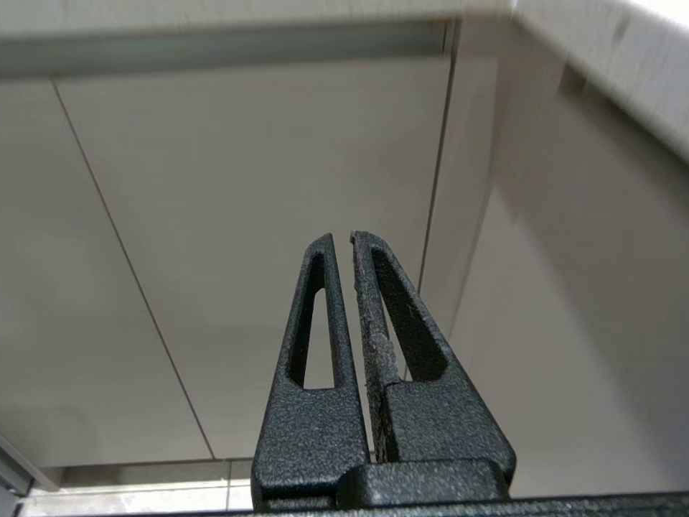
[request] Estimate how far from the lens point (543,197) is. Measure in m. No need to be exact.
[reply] about 0.34 metres
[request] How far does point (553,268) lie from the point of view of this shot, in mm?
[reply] about 329 millimetres
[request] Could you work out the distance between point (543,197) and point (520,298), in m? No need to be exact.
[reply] about 0.09 metres
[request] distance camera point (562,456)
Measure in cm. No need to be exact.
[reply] about 34 centimetres
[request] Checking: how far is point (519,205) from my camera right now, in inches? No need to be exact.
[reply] about 15 inches
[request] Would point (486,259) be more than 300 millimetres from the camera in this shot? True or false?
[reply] true
